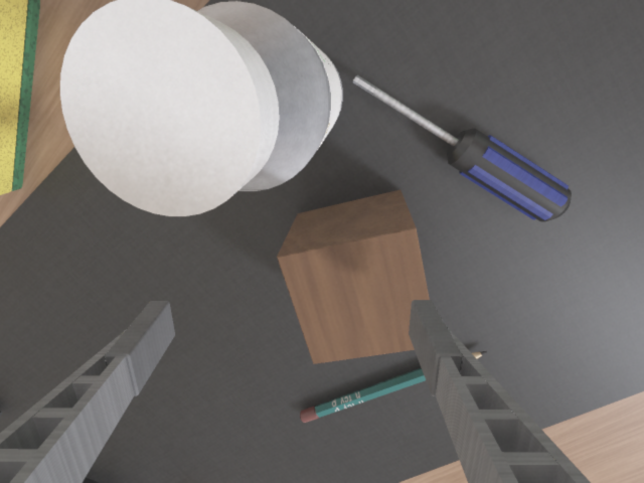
Which is the more faraway one, the bottle seen at (194, 102) or the spot at pixel (181, 265)? Answer in a sentence.
The spot at pixel (181, 265) is the more distant one.
Identify the one closer to the camera: the pencil seen at (366, 393) or the screwdriver seen at (493, 166). Tell me briefly.
The screwdriver, it seems.
How far off is the pencil seen at (366, 393) from the spot at pixel (269, 407), in meters? Tell me briefly.
Roughly 0.069 m.
What's the distance to the block seen at (354, 277) from the camera position, in meters? Tell me briefly.
About 0.143 m from the camera.
How far off is the screwdriver seen at (493, 166) from the block seen at (354, 277), in meters? Answer in a sentence.
I'd say 0.075 m.
So how far away from us is the spot at pixel (231, 467) in this picture, in meters? Answer in a sentence.
The depth is 0.274 m.
What is the distance between the spot at pixel (215, 221) and the bottle seen at (194, 102), measured point to point, in meters? Tell me briefly.
Somewhere around 0.152 m.
